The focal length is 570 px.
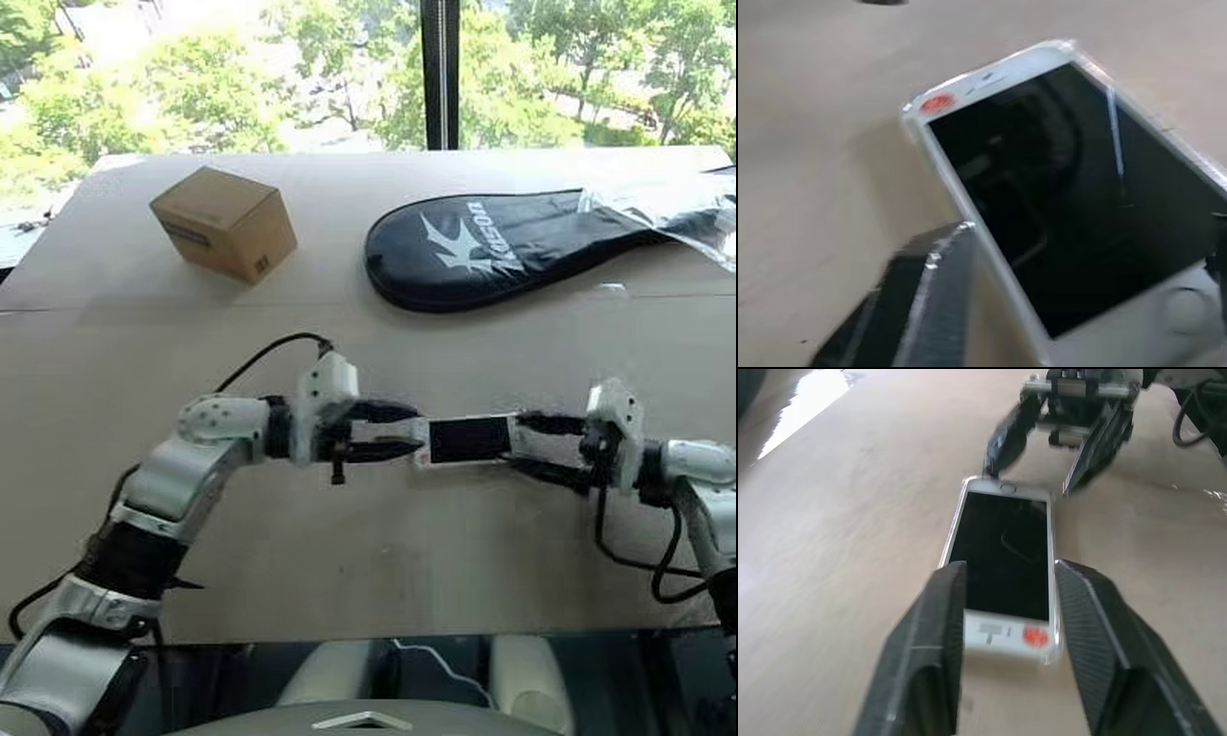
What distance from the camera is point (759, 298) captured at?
0.15 metres

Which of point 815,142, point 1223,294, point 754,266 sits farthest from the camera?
point 815,142

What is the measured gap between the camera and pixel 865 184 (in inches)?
7.06

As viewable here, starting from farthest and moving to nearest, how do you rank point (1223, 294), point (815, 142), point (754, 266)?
point (815, 142)
point (754, 266)
point (1223, 294)

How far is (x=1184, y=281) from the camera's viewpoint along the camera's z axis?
0.370 ft

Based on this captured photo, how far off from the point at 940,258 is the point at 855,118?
5.33 inches

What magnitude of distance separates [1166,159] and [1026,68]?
0.06m

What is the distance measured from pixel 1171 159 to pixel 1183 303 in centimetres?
5.2

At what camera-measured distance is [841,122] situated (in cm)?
21.0

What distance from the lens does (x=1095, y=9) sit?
0.737 feet

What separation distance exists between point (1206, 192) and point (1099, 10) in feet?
0.37

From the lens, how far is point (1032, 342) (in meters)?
0.11

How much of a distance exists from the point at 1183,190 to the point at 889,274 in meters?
0.09

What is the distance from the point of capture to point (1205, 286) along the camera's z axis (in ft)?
0.36

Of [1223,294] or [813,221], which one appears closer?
[1223,294]

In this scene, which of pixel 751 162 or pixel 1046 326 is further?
pixel 751 162

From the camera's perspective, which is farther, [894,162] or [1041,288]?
[894,162]

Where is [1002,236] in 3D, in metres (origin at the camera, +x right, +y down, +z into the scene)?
(0.005, 0.013, 0.140)

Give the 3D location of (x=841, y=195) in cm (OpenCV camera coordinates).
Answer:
(-4.2, 0.4, 17.9)

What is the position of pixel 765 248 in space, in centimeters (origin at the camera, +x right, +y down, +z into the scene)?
(-6.2, 1.9, 16.9)

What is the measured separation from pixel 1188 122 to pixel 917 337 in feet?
0.38

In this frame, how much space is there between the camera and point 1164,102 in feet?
0.55

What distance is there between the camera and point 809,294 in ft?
0.49
